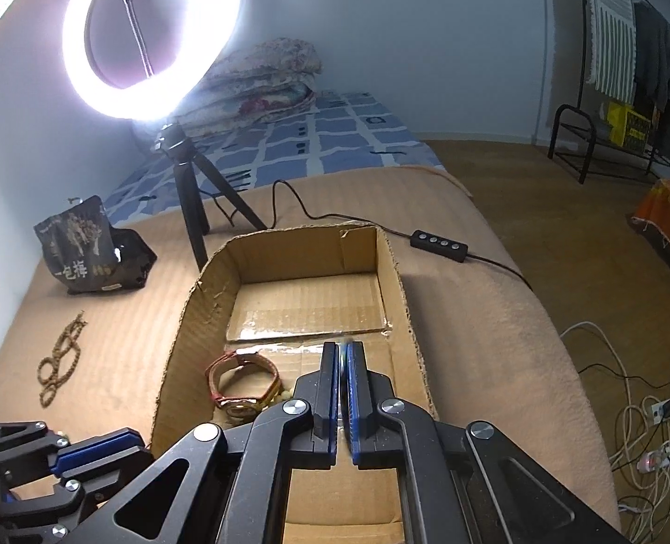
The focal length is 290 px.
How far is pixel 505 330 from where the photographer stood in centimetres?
23.7

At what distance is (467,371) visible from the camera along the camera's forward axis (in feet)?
0.705

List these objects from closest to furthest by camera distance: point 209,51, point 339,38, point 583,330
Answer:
point 209,51 < point 583,330 < point 339,38

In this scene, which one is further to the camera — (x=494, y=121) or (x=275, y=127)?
(x=494, y=121)

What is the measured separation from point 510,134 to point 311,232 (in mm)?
1827

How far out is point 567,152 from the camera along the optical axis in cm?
133.9

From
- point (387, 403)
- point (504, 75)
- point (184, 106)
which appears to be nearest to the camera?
point (387, 403)

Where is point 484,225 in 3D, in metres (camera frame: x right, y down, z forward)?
(0.210, -0.067, 0.363)

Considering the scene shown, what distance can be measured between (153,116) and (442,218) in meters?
0.388

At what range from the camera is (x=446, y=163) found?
4.090ft

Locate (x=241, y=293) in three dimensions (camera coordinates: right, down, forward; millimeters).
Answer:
(-103, 24, 302)

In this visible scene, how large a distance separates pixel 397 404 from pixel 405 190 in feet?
1.338

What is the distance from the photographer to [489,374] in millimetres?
209

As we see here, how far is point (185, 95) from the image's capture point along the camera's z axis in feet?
0.719

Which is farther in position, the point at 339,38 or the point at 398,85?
the point at 398,85

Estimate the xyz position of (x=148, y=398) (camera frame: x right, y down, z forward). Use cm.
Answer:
(-18.8, 12.5, 22.2)

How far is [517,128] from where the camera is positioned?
1395 mm

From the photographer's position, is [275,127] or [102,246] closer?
[102,246]

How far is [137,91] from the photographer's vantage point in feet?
0.687

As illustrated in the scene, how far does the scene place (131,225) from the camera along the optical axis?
50.0 cm

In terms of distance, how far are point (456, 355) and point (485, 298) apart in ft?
0.258

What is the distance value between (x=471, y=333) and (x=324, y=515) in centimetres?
19.9

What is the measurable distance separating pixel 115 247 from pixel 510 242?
1.002 meters
